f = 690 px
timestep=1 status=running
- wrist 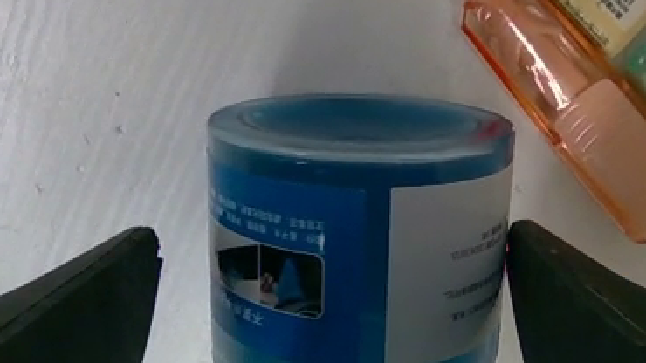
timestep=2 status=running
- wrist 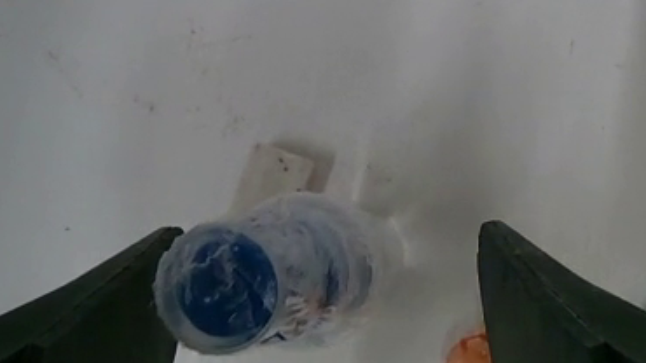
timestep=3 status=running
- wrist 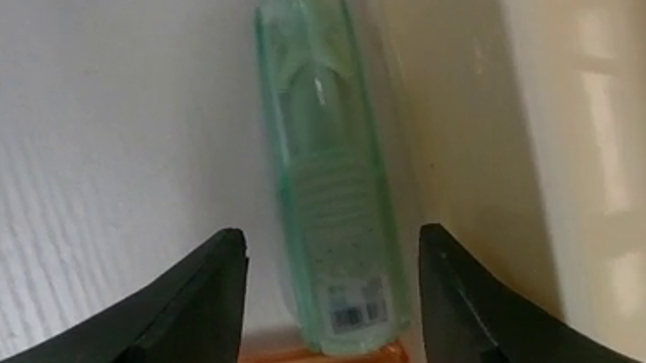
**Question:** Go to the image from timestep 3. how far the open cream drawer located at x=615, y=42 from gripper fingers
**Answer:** Close to 84 mm.

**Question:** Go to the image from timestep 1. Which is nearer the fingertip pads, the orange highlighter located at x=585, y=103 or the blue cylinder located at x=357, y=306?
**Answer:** The nearer one: the blue cylinder.

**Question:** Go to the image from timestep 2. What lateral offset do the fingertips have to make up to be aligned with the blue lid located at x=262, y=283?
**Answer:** Approximately 7 mm left.

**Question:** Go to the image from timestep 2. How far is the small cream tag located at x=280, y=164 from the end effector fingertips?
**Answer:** 77 mm away.

